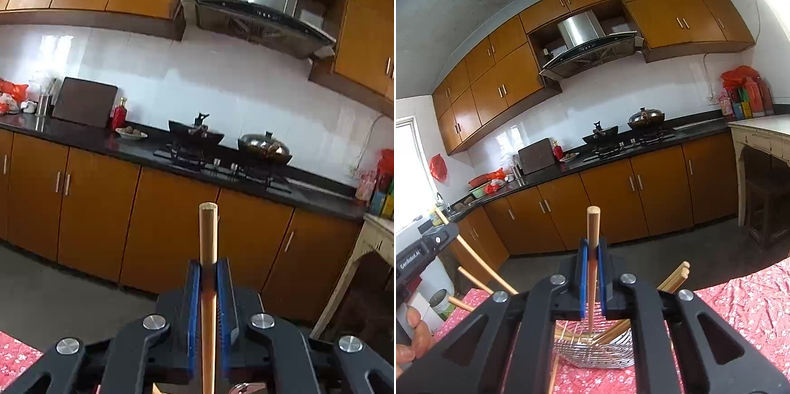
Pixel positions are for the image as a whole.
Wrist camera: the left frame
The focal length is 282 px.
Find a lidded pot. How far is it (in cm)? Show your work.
Position in the image: (265, 147)
Edge pixels: (238, 139), (290, 152)
Apparent size = √((290 - 238)² + (152 - 139)²) = 54 px
Physical size ≈ 29.2 cm
Distance = focal length · physical size / apparent size = 282 · 29.2 / 54 = 152.5 cm
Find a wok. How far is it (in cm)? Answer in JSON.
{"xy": [197, 135], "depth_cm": 136.9}
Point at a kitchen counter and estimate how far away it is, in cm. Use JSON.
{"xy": [137, 149], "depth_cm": 138.5}
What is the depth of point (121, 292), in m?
1.430
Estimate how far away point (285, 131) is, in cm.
179.1
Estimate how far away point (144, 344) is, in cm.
6.7
